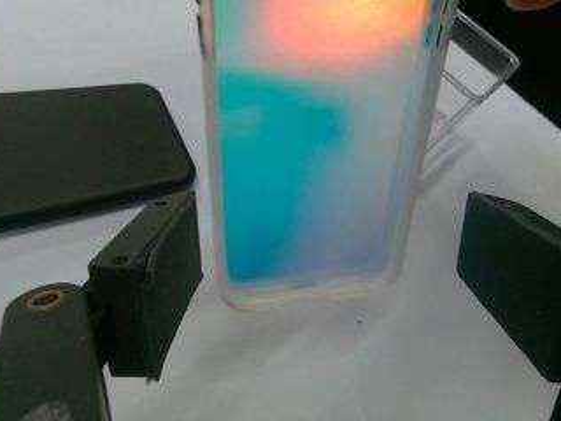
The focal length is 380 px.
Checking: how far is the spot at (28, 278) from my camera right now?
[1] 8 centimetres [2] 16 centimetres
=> 2
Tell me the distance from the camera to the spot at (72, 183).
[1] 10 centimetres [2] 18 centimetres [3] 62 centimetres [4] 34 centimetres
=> 2
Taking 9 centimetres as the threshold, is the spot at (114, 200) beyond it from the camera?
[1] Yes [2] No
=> 1
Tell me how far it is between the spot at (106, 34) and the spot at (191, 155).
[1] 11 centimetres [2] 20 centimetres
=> 1
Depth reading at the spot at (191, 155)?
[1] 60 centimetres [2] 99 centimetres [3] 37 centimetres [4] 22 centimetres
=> 4
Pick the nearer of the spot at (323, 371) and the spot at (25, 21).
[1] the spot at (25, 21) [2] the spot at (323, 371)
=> 2
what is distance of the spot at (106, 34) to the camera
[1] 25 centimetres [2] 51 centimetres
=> 1
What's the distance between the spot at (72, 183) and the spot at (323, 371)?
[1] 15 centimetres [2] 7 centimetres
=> 1
